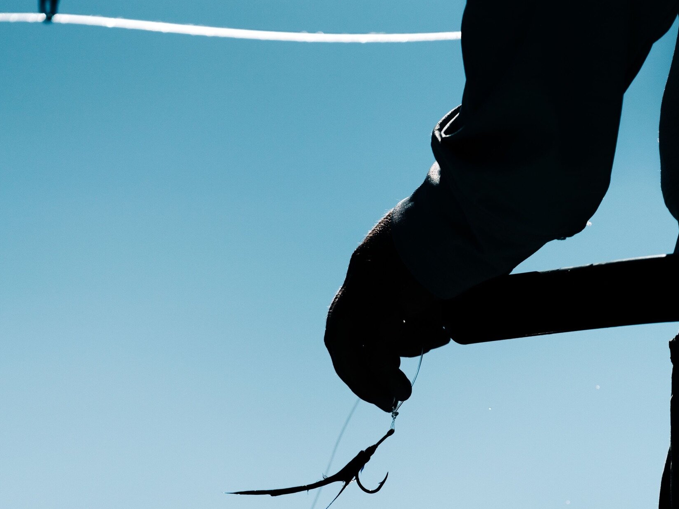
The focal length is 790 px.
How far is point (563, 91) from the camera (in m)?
0.338
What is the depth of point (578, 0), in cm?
33.9
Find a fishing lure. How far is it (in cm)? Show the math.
Position in the image: (338, 476)
Endpoints: (227, 493), (395, 430)
Apparent size = √((395 - 227)² + (493 - 430)²) = 179 px
Actual size ≈ 11.0 cm
Depth = focal length · actual size / apparent size = 790 · 11.0 / 179 = 48.5 cm
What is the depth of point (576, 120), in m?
0.337
